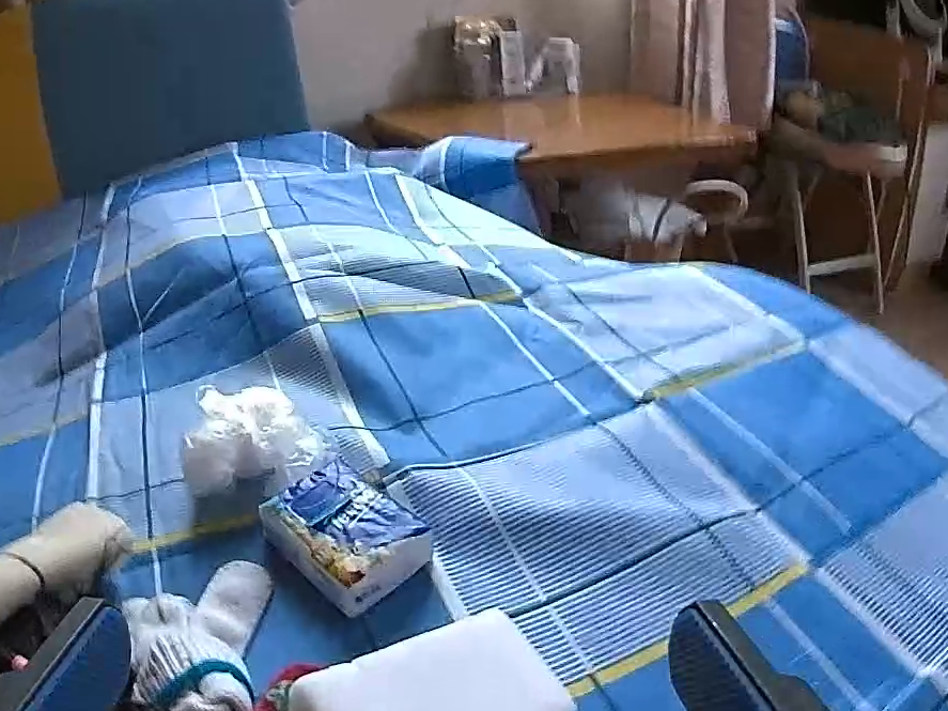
Seen from the wrist camera, is moving the white fluffy wad toward the beige roll a move to the right or to the left?
left
What 3D move in camera directions (left/right, up/down, forward/back) takes the tissue pack at (343,532) to the position of the white fluffy wad at (247,436)? [centimeters] Round it.
left by 6, up by 4, forward by 5
Ignoring left and right, is the beige roll up or down from the white fluffy wad in the picture?
down
